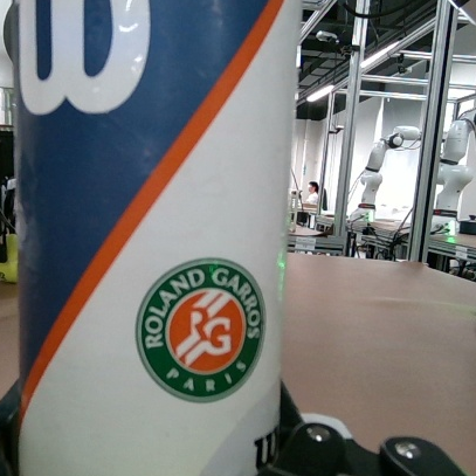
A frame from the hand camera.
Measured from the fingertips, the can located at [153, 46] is 12.6 cm away.
